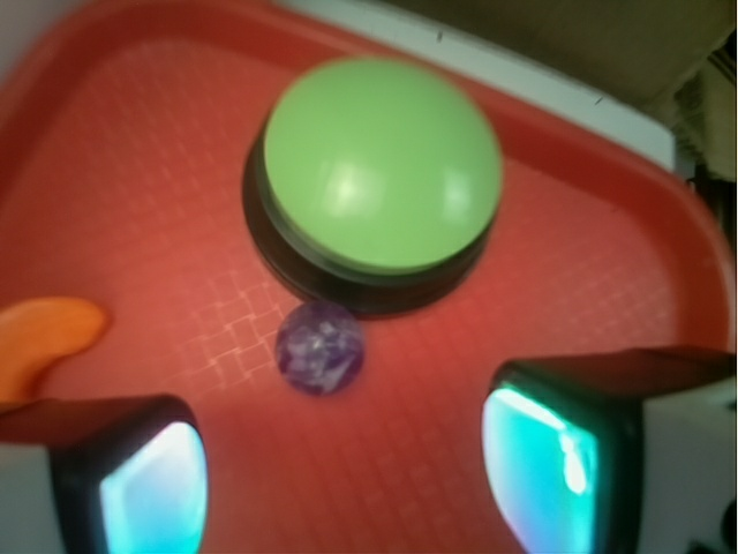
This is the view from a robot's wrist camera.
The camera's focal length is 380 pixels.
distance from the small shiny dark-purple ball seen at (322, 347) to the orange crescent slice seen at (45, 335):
0.084 meters
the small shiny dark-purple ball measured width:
0.025 meters
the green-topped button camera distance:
0.104 meters
